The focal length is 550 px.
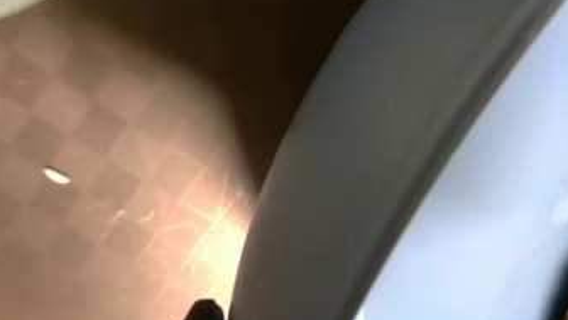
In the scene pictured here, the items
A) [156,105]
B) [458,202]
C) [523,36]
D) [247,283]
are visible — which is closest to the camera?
[523,36]

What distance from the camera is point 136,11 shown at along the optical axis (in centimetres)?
14.0

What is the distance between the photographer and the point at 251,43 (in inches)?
5.81

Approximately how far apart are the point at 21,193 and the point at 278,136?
0.076 meters

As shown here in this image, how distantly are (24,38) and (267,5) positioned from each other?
2.56 inches

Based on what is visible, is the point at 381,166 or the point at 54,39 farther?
the point at 54,39

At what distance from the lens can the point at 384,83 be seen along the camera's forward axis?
61 millimetres

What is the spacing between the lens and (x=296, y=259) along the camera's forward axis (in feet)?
0.208

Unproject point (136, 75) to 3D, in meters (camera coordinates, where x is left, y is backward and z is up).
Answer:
(0.040, -0.146, 0.023)

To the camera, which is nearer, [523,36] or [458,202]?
[523,36]

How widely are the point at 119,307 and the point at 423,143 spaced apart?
0.467 feet

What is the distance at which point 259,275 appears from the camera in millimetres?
71

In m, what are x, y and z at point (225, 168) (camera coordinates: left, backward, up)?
(0.017, -0.159, -0.002)

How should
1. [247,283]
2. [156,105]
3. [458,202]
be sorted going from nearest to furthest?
[247,283]
[458,202]
[156,105]

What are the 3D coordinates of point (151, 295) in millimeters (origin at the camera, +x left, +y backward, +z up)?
(41, -170, -42)

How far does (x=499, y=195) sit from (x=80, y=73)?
109mm

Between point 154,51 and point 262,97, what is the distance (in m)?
0.032

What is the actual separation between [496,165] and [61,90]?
110 millimetres

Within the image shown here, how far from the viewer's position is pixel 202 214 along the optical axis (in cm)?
16.3

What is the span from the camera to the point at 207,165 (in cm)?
15.8

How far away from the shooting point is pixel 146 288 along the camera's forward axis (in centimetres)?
16.9

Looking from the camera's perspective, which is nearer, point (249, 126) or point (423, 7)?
point (423, 7)

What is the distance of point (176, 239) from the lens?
0.165m
